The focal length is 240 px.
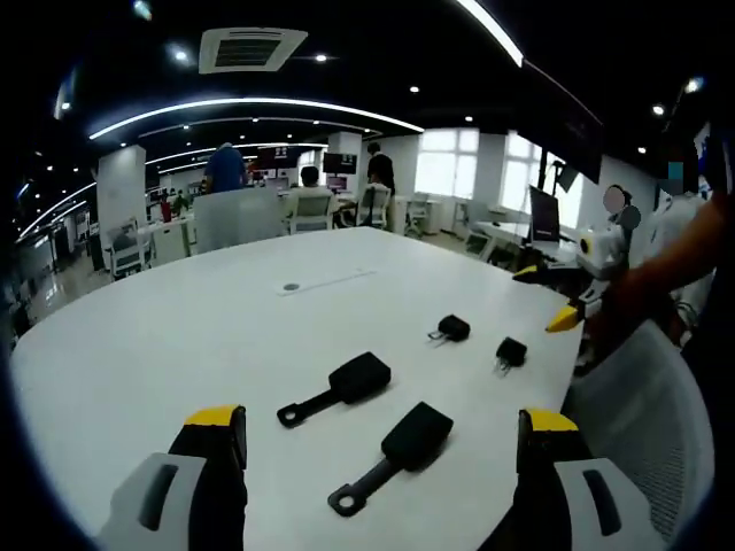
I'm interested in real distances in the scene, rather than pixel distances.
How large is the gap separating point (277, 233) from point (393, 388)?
3.458ft

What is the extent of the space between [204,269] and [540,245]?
1.256m

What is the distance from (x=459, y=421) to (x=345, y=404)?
0.149 meters

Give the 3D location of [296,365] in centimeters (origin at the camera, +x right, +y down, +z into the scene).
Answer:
(-12.7, 10.9, 34.5)

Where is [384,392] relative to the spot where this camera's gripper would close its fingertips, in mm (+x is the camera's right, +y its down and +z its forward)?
(2, 75, 198)

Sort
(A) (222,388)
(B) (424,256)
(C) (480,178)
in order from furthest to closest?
(C) (480,178) → (B) (424,256) → (A) (222,388)

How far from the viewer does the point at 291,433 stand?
238mm

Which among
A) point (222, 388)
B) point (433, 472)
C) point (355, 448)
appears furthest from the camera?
point (222, 388)

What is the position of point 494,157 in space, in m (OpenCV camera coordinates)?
(2.116, -2.517, 3.625)

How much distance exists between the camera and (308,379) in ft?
1.061

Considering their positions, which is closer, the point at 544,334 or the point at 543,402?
the point at 543,402

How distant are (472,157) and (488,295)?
4586 millimetres

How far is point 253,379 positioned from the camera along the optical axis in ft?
1.006

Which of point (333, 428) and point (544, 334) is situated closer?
point (333, 428)

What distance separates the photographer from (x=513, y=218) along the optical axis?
360.0 centimetres

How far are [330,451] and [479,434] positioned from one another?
0.180 meters

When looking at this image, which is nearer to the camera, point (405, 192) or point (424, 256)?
point (424, 256)

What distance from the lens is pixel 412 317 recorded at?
19.61 inches

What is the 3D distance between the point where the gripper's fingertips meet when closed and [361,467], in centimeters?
15.7

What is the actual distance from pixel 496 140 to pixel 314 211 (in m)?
3.562

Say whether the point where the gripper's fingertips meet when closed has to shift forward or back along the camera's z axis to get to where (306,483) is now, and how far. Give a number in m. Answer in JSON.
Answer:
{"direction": "forward", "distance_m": 0.067}

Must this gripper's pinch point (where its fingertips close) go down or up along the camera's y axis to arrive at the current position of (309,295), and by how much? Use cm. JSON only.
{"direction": "up", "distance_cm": 5.5}

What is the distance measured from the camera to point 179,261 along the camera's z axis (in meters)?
0.750

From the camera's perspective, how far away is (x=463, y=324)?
43.0 cm

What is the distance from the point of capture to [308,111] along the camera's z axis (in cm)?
416.3

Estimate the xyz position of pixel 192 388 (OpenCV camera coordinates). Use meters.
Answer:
(-0.278, 0.140, 0.262)

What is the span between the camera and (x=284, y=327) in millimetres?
432
